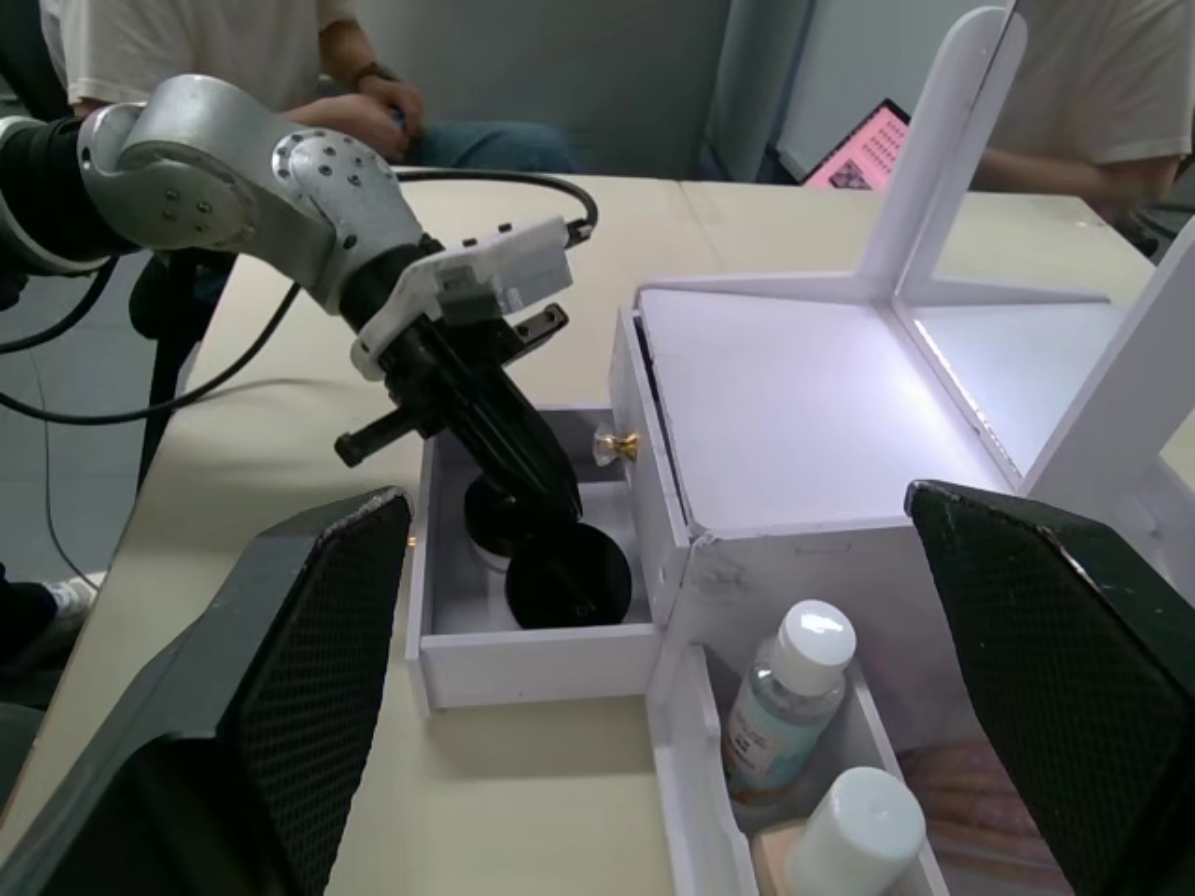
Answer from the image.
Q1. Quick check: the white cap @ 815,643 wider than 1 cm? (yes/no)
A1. Yes

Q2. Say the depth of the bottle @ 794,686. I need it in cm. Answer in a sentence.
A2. I'd estimate 22.3 cm.

